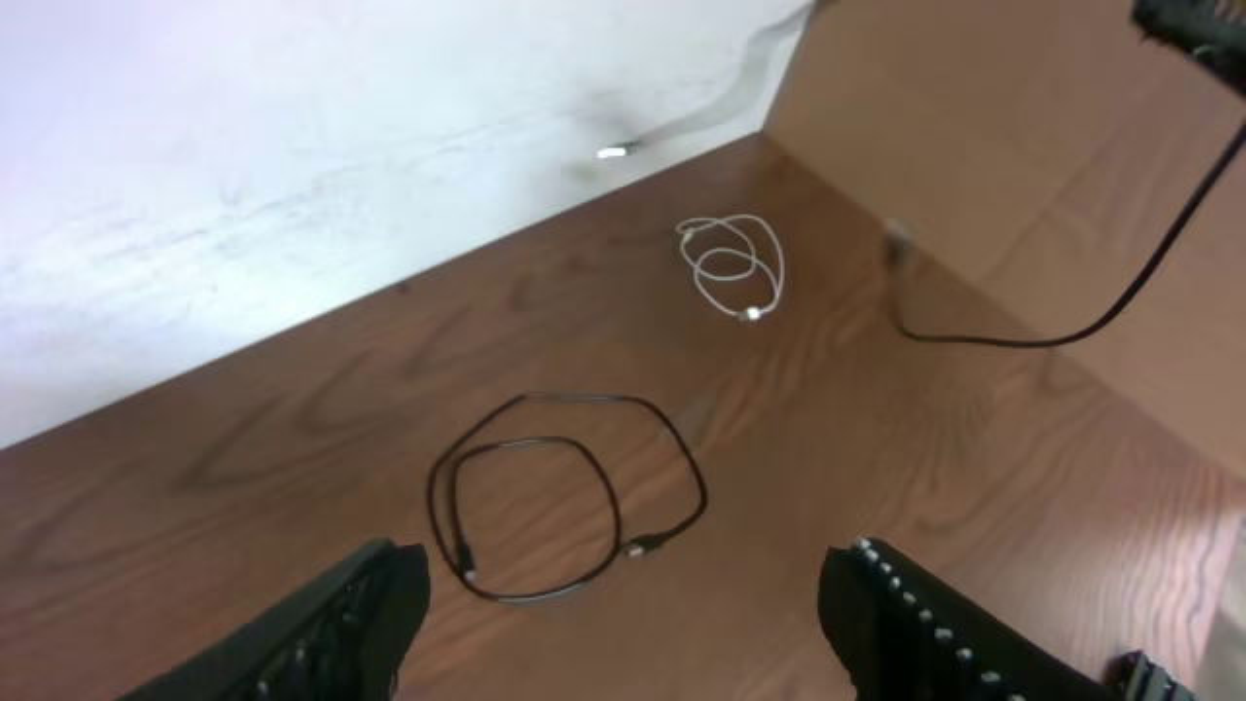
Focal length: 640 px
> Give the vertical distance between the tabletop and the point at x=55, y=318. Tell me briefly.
Its height is 0.106 m.
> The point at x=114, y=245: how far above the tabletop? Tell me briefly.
It's 0.151 m up.
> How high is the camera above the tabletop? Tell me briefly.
It's 0.521 m up.
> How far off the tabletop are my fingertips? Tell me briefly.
I'd estimate 0.428 m.
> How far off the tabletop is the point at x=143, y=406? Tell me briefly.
It's 0.000 m up.
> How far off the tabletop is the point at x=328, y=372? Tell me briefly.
Its height is 0.000 m.
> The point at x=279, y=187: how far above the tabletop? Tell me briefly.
Its height is 0.158 m.
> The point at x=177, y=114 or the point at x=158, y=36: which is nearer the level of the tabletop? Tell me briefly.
It's the point at x=177, y=114.
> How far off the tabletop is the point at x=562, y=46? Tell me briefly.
Its height is 0.221 m.
